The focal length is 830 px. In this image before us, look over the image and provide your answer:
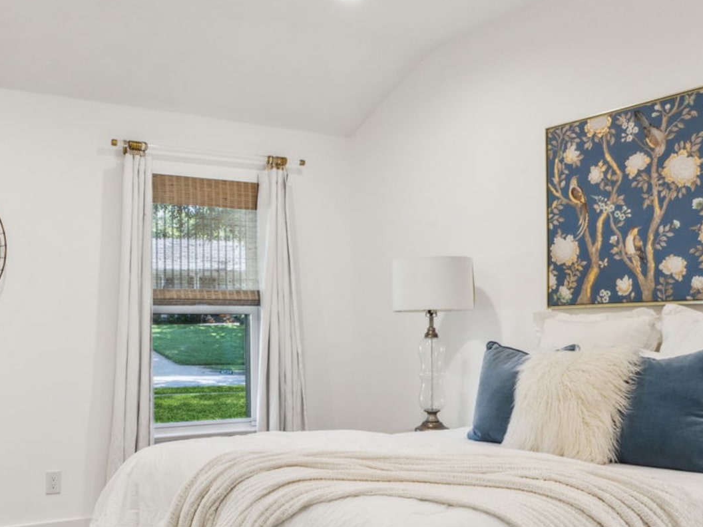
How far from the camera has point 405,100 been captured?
5.05 m

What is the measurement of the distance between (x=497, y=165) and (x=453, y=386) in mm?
1202

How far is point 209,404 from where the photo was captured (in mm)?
5098

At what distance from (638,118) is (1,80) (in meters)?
3.07

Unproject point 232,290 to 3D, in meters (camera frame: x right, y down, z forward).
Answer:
(-0.76, 0.18, 5.04)

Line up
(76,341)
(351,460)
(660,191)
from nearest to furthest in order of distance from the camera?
(351,460), (660,191), (76,341)

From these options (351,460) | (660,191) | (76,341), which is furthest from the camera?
(76,341)

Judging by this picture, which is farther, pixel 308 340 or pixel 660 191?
pixel 308 340

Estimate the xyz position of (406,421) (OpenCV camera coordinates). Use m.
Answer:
(0.30, 0.94, 4.89)

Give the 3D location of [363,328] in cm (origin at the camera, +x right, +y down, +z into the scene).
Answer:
(4, 43, 531)

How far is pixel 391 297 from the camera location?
472cm

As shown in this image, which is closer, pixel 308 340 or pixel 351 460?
pixel 351 460

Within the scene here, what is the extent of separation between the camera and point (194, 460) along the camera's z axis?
8.54 feet

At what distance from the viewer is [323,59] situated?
184 inches

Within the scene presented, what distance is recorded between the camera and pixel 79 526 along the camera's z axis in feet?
14.0

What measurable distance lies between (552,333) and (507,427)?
0.66 meters

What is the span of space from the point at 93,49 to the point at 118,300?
1318 millimetres

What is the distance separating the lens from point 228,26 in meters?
4.20

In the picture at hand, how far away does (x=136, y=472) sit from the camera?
2.81 m

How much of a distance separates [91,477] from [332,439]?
199 centimetres

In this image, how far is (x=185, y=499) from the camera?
7.63 feet

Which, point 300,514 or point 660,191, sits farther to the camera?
point 660,191

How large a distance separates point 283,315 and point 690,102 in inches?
95.7
